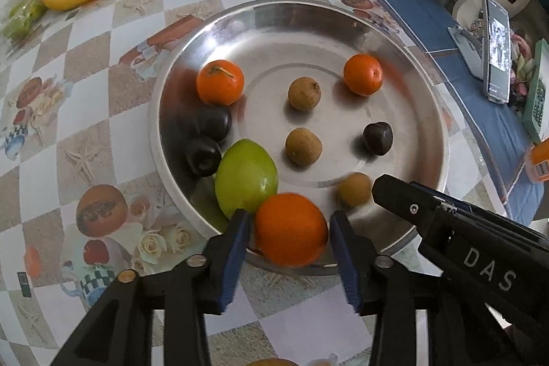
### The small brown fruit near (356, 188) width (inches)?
1.0in.

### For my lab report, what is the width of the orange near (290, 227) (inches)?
1.3in.

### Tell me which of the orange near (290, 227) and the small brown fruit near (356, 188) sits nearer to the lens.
The orange.

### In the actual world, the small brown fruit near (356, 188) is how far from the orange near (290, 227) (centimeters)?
7.8cm.

